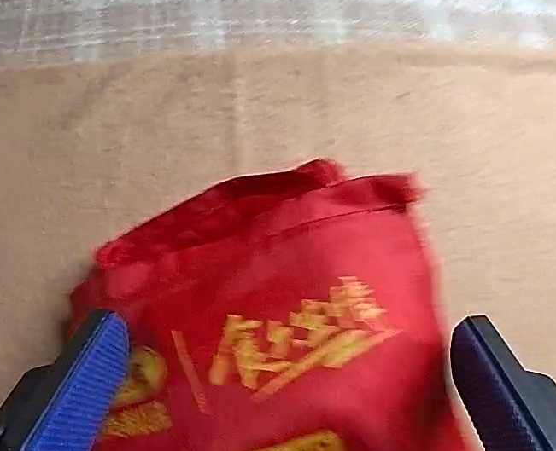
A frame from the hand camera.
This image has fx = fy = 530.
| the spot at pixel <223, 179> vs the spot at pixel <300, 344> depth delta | 5.9 centimeters |
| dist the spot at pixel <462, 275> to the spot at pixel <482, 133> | 5.5 centimeters |
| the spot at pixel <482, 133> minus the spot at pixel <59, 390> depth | 9.6 centimeters |
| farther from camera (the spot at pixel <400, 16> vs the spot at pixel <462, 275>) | the spot at pixel <400, 16> |
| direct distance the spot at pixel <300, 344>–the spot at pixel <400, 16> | 14.9 centimeters |
